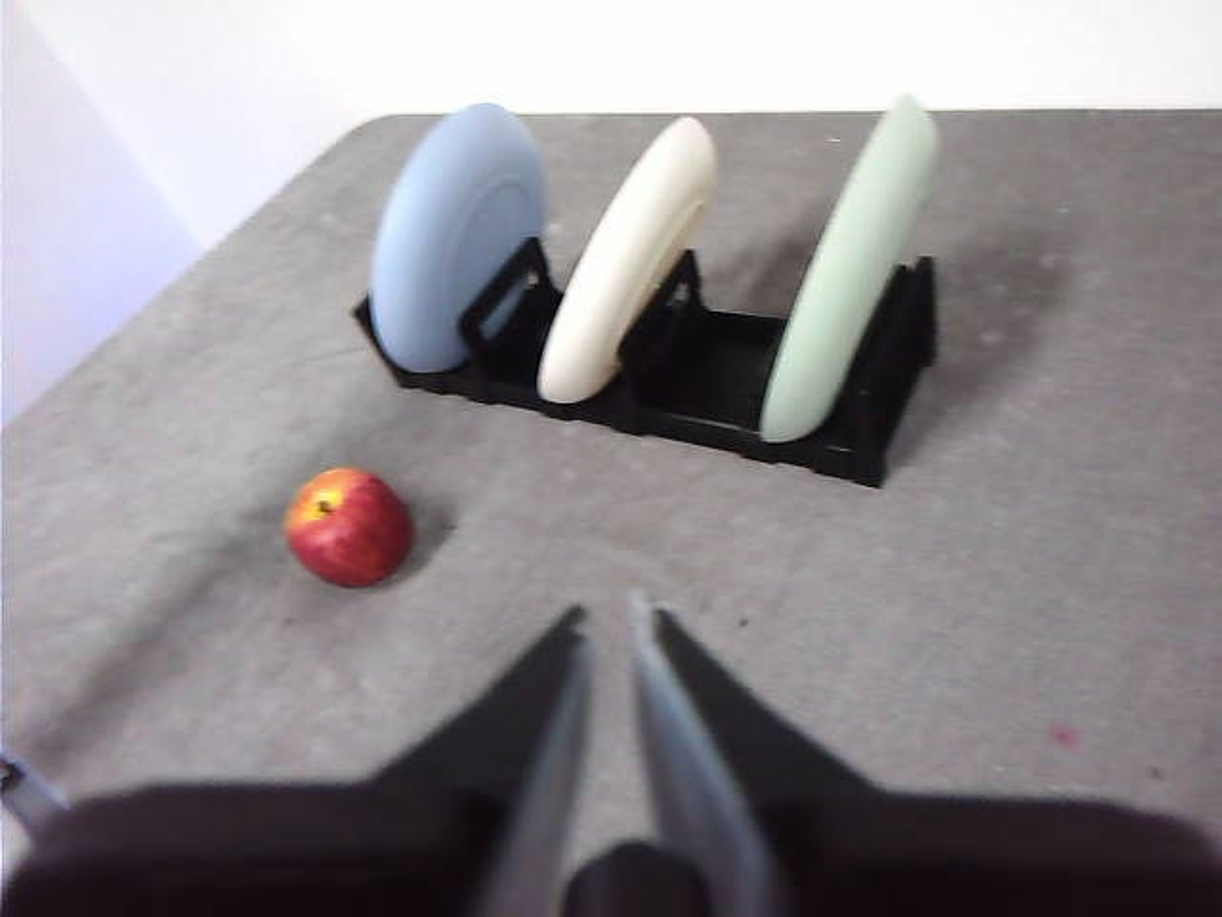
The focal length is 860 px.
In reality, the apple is seventy-seven millimetres wide.
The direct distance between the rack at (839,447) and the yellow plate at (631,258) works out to one hundred sixty millimetres.
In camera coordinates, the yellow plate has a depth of four hundred seventy-five millimetres.
